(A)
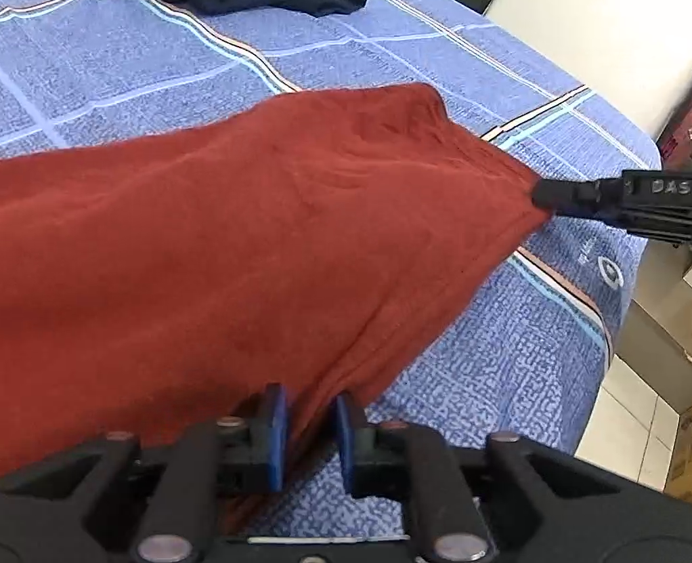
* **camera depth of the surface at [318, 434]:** 156 mm
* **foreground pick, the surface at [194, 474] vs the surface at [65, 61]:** the surface at [194, 474]
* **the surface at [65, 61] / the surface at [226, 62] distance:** 128 mm
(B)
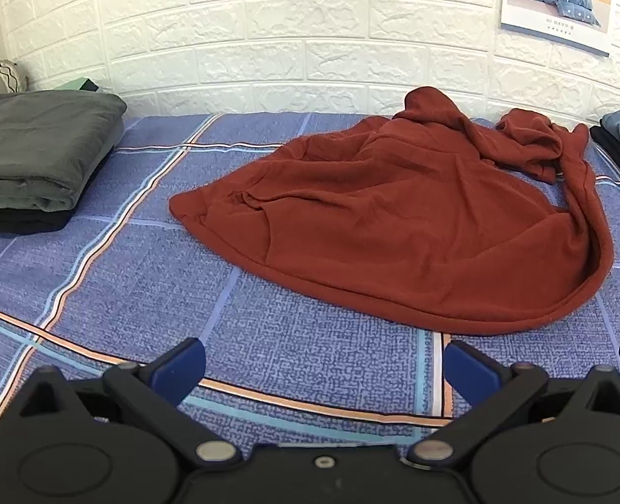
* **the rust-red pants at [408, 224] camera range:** 320 mm
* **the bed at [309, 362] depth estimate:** 241 mm
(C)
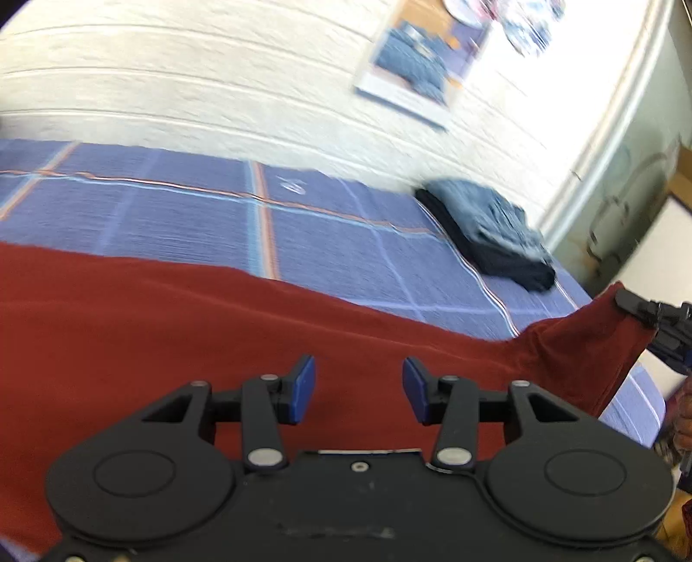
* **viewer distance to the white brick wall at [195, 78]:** 447 mm
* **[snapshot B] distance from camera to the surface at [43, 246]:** 344 mm
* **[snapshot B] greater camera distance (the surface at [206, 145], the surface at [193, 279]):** the surface at [206, 145]
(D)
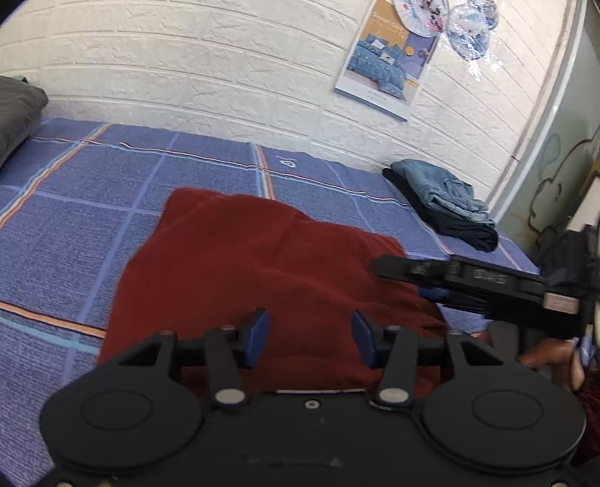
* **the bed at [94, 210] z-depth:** 221 mm
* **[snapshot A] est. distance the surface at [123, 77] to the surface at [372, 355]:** 277 mm
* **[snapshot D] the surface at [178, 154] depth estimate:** 379 mm
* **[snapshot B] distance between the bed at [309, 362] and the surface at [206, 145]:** 366 mm
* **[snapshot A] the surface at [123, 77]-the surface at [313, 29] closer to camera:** the surface at [123, 77]
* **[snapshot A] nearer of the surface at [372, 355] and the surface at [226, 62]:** the surface at [372, 355]
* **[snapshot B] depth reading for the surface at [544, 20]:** 442 mm
